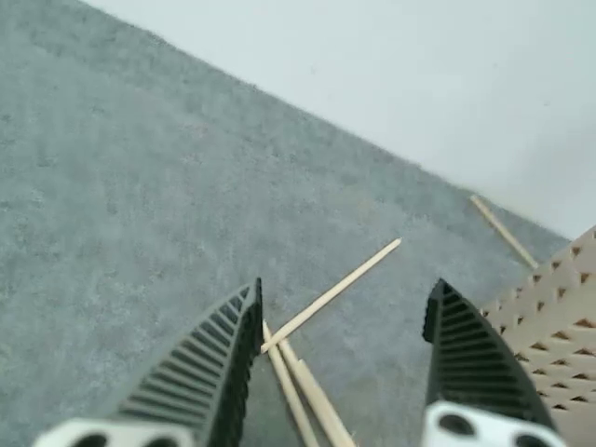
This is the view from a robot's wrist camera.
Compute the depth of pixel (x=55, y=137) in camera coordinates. 22.4 cm
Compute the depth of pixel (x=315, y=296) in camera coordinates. 24.8 cm
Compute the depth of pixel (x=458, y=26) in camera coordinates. 39.7 cm
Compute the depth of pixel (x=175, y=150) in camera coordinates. 25.7 cm
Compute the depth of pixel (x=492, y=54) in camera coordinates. 41.2 cm
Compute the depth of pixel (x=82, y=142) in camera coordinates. 23.0 cm
